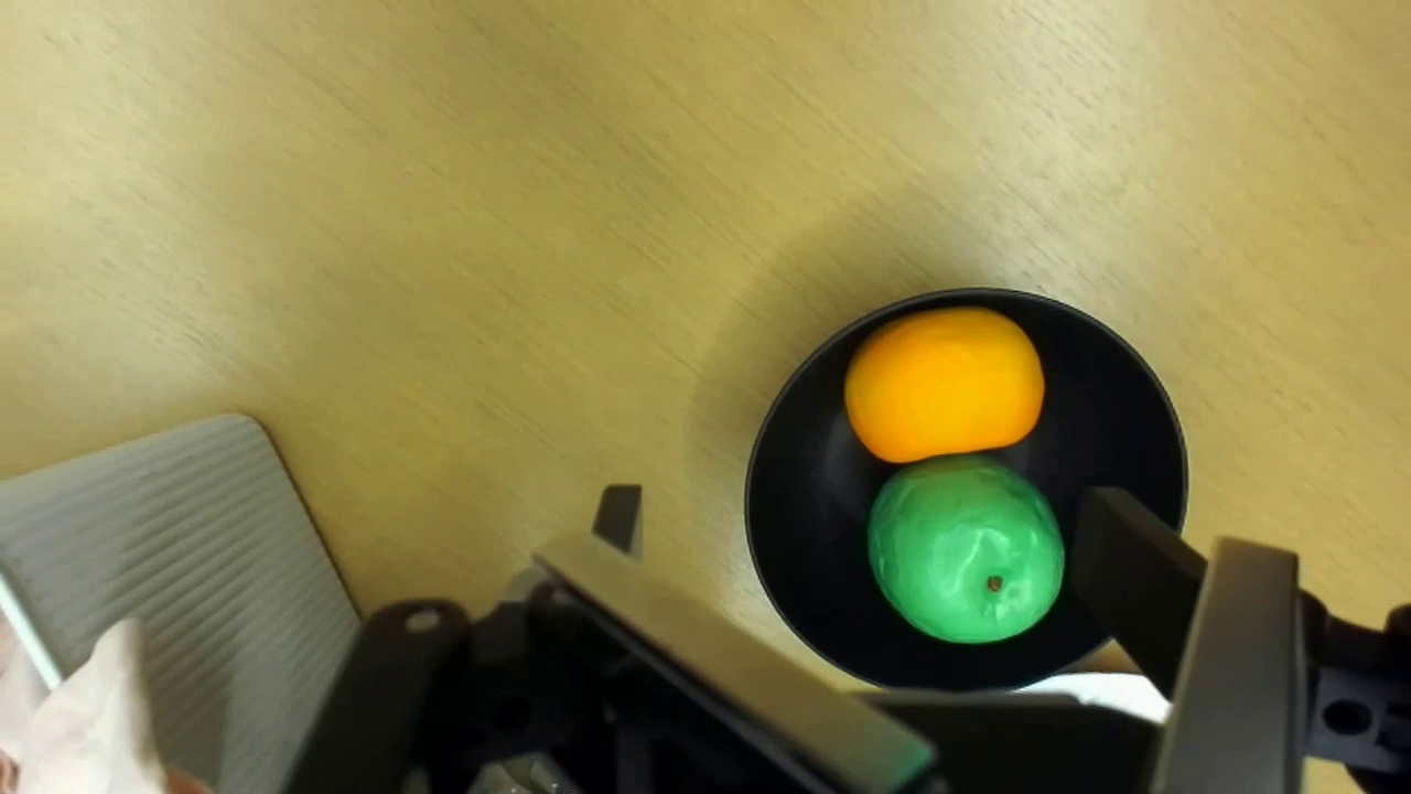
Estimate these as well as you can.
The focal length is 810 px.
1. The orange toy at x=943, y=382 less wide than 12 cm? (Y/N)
Y
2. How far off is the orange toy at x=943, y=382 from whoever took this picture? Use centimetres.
around 30.8 cm
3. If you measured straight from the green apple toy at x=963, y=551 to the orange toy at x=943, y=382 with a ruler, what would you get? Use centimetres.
around 6.8 cm
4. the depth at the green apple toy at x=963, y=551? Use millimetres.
around 317 mm
